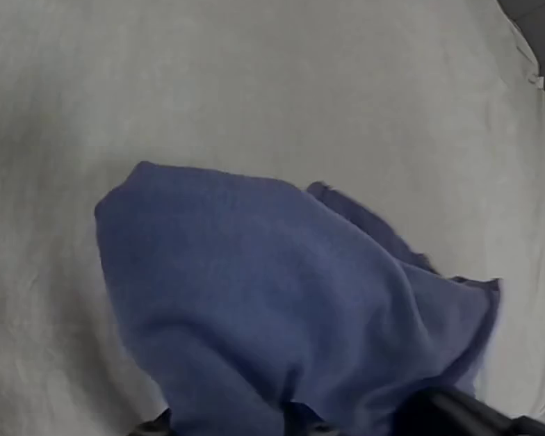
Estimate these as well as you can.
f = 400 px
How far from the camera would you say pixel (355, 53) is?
27.5 centimeters
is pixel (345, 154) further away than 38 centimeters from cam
no
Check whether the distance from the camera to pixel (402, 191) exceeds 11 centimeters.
yes
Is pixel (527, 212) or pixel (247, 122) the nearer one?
pixel (247, 122)
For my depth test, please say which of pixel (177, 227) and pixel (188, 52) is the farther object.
pixel (188, 52)
